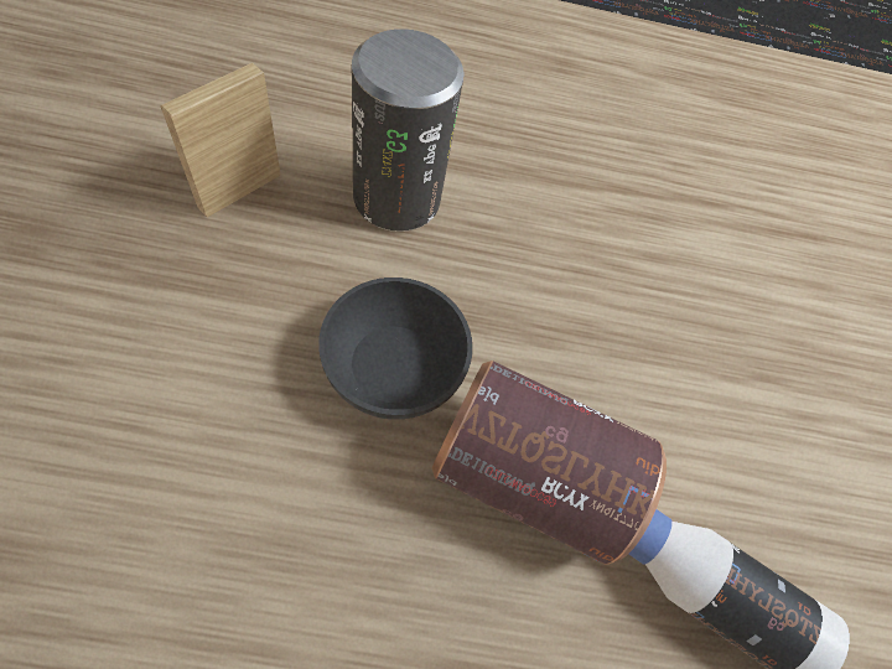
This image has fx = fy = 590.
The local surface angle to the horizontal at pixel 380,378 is 0°.
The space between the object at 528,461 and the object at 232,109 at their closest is 22 cm.
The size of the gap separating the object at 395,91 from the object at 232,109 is 6 cm.
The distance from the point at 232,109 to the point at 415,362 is 20 cm.
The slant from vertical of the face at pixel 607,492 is 67°.
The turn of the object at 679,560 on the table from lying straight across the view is 34°.
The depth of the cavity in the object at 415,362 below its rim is 3 cm.
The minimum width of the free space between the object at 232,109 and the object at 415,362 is 13 cm.
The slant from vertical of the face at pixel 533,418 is 86°.
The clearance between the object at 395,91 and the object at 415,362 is 6 cm.
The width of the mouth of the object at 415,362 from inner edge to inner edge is 9 cm.
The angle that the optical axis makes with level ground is 62°.
